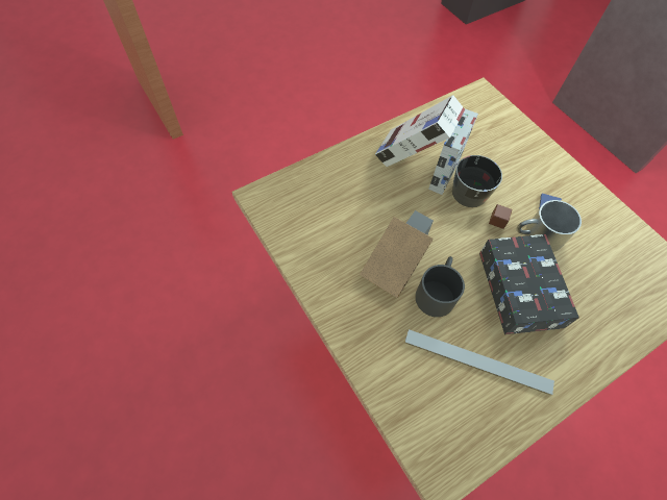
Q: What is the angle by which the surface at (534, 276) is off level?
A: 0°
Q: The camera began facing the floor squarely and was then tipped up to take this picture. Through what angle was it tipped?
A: 29°
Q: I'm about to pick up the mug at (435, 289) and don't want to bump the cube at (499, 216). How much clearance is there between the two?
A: 16 centimetres
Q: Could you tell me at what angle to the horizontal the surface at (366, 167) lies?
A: 0°
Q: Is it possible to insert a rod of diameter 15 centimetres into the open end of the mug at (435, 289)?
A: No
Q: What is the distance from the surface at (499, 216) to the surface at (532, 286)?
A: 19 centimetres
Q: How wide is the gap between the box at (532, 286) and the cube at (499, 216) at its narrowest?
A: 6 centimetres
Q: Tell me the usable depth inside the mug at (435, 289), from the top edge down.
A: 7 centimetres
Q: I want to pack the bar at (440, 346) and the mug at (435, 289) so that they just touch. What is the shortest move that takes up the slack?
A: 5 centimetres
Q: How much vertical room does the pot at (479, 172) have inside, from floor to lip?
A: 8 centimetres
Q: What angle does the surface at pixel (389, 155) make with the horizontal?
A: 90°
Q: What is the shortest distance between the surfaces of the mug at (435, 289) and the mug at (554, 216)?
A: 18 centimetres
